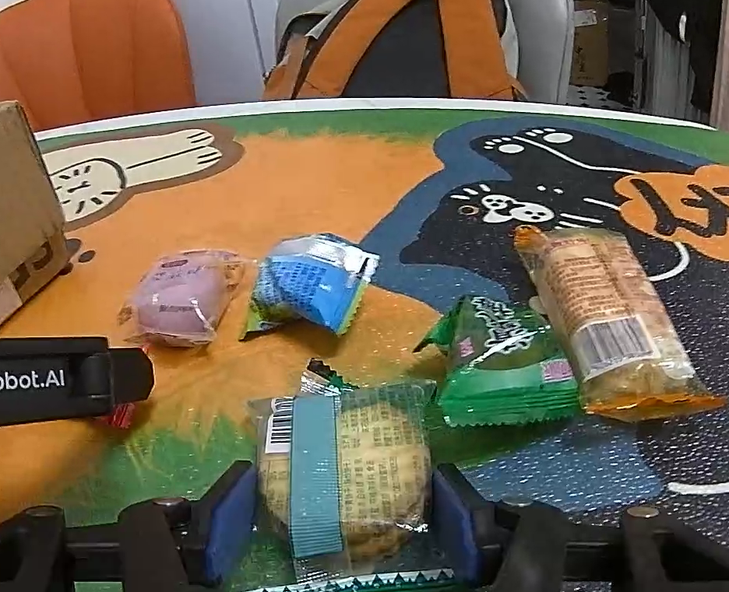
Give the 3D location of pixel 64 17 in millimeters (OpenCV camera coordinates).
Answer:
(-585, -566, 952)

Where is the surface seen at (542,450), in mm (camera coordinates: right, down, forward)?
(58, 49, 177)

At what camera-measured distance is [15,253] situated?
253mm

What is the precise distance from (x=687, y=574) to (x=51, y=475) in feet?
0.66

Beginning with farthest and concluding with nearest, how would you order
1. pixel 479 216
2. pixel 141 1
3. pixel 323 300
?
1. pixel 141 1
2. pixel 479 216
3. pixel 323 300

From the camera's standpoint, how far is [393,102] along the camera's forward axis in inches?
17.66

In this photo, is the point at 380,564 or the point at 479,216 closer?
the point at 380,564

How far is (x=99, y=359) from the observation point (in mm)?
152

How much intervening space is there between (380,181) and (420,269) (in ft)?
0.31

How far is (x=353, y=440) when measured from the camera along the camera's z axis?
143 mm

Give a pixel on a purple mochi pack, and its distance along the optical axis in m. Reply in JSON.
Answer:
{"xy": [177, 310], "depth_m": 0.219}

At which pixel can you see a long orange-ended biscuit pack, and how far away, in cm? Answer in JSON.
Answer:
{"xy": [606, 321], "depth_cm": 18.4}

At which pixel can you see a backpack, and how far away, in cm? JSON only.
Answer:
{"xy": [403, 33], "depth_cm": 69.1}

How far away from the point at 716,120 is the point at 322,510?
1.62 meters

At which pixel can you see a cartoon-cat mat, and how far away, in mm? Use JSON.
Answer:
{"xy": [715, 446], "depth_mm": 166}

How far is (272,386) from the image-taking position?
0.21 metres

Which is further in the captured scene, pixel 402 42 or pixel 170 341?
pixel 402 42

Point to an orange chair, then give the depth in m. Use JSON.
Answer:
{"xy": [84, 41], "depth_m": 0.967}

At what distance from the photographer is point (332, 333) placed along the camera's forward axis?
0.23 metres

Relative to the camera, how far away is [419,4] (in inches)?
27.63

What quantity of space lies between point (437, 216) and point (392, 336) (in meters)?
0.09

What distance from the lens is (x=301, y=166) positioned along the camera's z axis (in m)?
0.37

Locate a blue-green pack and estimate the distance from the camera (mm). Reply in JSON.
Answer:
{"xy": [306, 286], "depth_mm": 218}
